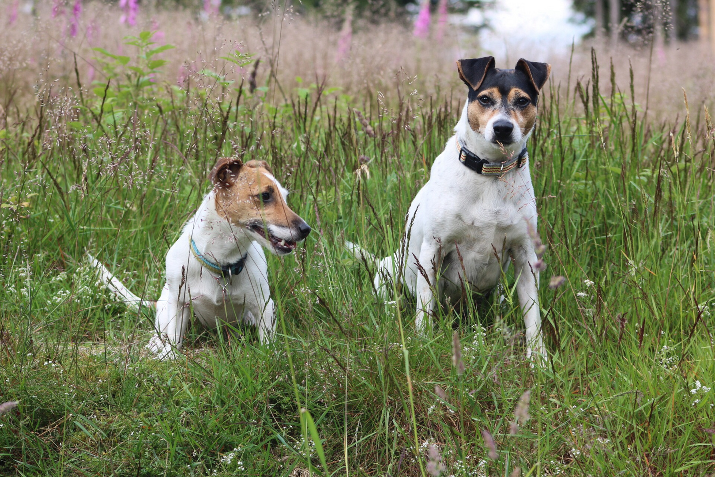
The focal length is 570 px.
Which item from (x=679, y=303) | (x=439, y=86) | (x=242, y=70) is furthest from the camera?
(x=439, y=86)

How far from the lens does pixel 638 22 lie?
4.04m

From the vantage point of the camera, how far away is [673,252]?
2701 mm

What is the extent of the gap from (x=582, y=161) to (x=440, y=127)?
1000 millimetres

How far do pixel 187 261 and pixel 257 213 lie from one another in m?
0.40

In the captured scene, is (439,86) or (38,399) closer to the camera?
(38,399)

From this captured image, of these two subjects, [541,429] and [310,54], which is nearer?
[541,429]

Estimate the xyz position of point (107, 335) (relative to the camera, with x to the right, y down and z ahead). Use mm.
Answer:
(-1255, 484, 2855)

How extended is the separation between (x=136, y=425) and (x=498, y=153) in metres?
2.00

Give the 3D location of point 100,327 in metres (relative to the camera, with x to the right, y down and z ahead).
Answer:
(-1.34, 0.46, 2.96)

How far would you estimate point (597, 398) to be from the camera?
2119mm

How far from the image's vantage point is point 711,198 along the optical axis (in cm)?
304

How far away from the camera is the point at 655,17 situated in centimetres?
331

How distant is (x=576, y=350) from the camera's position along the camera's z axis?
100 inches

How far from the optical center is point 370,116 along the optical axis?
4059 mm

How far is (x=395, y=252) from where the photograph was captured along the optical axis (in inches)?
92.1

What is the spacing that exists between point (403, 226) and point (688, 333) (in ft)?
4.61

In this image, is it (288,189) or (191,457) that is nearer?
(191,457)

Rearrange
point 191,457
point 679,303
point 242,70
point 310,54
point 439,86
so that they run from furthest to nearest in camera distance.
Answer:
point 310,54, point 439,86, point 242,70, point 679,303, point 191,457

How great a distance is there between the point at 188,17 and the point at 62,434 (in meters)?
7.76

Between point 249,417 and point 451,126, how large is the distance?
2.65 metres

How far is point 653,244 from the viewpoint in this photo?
112 inches

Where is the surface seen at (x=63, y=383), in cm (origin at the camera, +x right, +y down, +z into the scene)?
(-115, 57, 223)
